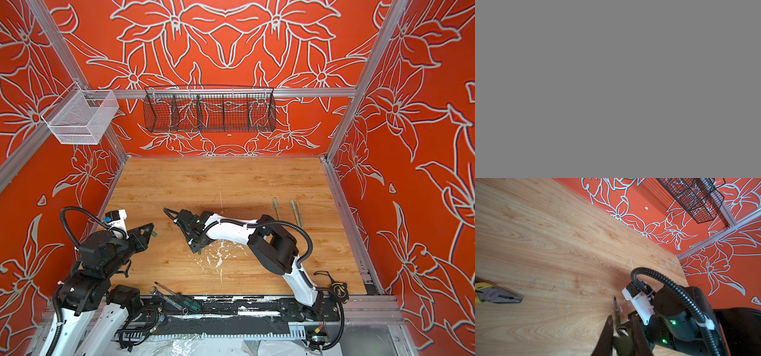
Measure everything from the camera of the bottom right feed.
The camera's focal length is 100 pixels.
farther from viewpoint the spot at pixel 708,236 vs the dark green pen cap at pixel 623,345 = spot at pixel 708,236
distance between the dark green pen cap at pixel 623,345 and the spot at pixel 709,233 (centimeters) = 100.2
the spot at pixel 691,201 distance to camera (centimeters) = 53.3
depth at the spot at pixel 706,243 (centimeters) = 79.7
